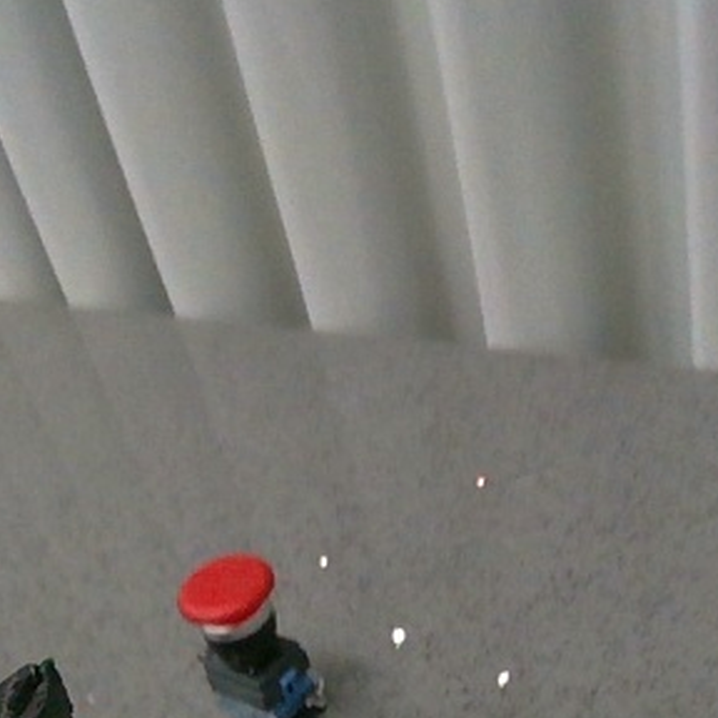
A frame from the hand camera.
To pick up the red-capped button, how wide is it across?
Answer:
0.035 m
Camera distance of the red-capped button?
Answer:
0.367 m
